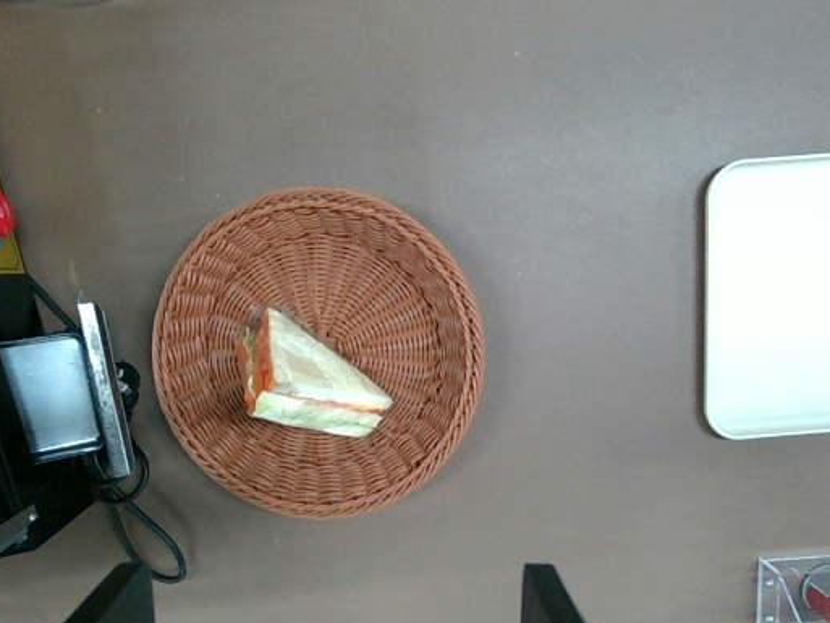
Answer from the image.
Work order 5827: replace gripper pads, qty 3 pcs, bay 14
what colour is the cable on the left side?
The cable is black.
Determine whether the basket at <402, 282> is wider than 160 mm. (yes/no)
yes
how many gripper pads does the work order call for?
It calls for 3 pcs.
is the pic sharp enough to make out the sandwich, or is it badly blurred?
It's sharp enough, the sandwich is easy to make out.
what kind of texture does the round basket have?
It has a woven, wicker-style texture.
